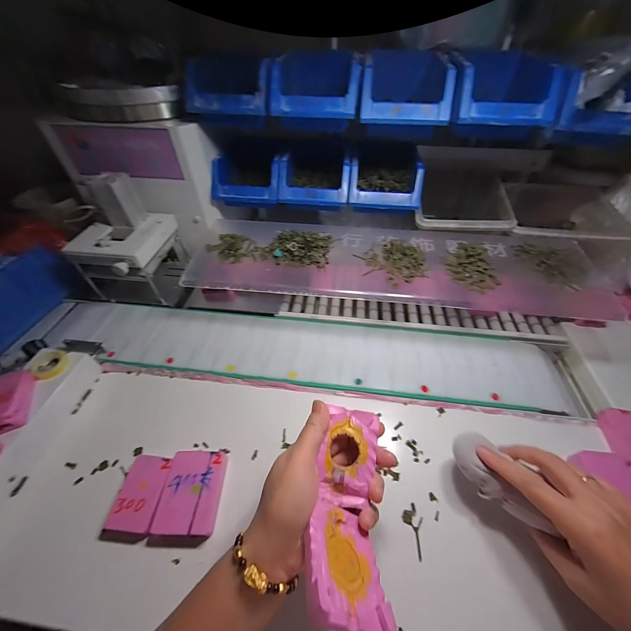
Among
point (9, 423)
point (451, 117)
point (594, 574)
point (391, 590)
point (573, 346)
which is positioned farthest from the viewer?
point (573, 346)

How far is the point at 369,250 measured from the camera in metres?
0.449

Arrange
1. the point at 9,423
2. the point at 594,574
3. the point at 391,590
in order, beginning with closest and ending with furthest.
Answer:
the point at 594,574, the point at 391,590, the point at 9,423

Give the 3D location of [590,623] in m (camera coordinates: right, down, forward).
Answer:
(0.243, 0.272, 0.246)

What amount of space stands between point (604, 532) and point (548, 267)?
1.101ft

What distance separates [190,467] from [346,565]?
7.93 inches

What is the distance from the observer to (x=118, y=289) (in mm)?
544

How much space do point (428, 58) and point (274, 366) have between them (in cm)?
55.5

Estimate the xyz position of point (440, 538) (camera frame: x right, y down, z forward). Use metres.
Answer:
(0.131, 0.233, 0.291)

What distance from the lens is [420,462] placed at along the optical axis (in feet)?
1.111

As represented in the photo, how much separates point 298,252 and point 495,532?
410 mm

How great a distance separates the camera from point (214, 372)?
16.36 inches

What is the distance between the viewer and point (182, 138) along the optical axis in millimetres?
442

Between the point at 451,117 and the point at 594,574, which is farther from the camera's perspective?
the point at 451,117

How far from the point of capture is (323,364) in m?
0.419

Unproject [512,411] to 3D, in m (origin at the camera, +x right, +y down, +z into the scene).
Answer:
(0.270, 0.131, 0.382)

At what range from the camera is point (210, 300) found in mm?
533

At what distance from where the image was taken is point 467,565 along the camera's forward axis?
0.909 ft

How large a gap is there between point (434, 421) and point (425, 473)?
0.069 m

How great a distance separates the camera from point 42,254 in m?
0.473

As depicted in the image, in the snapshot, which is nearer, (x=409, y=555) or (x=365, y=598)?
(x=365, y=598)

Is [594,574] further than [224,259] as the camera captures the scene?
No

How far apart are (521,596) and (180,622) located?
0.992 feet
